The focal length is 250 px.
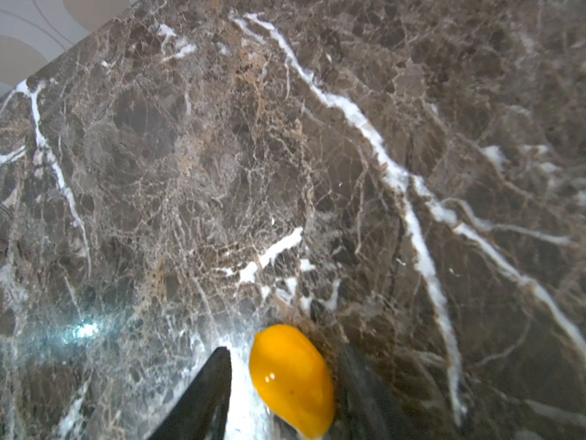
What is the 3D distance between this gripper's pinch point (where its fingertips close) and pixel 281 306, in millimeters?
24

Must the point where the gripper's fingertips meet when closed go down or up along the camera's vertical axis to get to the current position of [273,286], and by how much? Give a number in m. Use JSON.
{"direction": "up", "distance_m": 0.019}

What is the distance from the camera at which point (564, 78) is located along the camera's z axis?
111mm

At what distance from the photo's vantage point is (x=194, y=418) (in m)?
0.061

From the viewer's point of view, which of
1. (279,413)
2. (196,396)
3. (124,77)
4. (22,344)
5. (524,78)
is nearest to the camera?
(196,396)

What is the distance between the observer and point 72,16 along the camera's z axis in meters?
0.238

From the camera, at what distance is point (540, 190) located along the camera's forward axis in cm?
10.4

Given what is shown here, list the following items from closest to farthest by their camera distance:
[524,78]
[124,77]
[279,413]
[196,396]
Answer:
[196,396]
[279,413]
[524,78]
[124,77]

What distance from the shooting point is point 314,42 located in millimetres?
145

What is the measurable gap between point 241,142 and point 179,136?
4.4cm

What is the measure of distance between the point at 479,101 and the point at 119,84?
8.94 inches

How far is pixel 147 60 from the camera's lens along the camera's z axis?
6.91 inches

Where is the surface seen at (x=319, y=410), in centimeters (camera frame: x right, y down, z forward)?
(0.9, 6.3, 8.9)

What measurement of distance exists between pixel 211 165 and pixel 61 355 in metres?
0.134

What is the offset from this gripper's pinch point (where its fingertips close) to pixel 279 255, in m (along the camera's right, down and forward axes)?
(-0.002, -0.033, 0.027)

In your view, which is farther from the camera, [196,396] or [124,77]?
[124,77]

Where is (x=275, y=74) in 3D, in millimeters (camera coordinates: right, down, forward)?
(-11, -81, 146)

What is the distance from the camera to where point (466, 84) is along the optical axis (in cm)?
12.0

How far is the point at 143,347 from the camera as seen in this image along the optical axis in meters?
0.128

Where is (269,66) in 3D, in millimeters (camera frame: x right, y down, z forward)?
(-15, -87, 149)

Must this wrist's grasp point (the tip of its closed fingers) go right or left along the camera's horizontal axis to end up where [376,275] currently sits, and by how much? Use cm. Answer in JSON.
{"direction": "right", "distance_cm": 4.1}

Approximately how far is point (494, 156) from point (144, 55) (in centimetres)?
22.7

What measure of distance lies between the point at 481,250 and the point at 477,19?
0.109 meters

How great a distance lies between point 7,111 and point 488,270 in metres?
0.357

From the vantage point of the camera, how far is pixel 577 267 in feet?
0.314

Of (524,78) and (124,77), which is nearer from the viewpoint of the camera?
(524,78)

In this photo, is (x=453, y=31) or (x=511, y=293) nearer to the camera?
(x=511, y=293)
